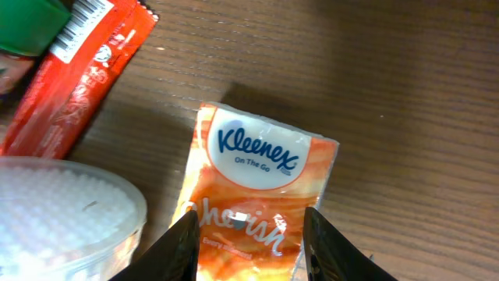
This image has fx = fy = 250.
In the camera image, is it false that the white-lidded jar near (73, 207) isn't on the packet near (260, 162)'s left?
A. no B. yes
B.
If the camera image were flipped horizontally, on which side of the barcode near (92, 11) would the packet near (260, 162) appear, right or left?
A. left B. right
A.
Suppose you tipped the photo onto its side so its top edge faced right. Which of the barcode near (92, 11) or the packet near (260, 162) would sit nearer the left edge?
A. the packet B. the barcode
A.
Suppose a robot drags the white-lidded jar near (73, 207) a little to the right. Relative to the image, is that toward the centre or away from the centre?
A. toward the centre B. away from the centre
A.
